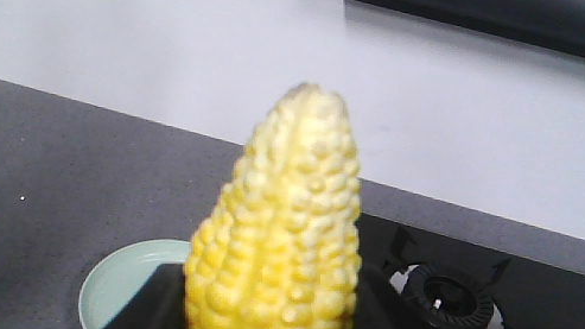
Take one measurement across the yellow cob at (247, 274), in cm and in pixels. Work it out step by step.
True size ~ 3.3 cm
Endpoints: (185, 271), (355, 280)
Apparent size = sqrt((355 - 185)**2 + (280 - 271)**2) = 170 px
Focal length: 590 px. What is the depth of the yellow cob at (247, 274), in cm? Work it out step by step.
Distance from the camera = focal length * true size / apparent size = 590 * 3.3 / 170 = 11.5 cm
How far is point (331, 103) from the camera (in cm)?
11.3
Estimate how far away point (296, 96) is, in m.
0.11
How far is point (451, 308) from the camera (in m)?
0.73
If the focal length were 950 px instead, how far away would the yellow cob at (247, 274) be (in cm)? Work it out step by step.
Distance from the camera = focal length * true size / apparent size = 950 * 3.3 / 170 = 18.4 cm
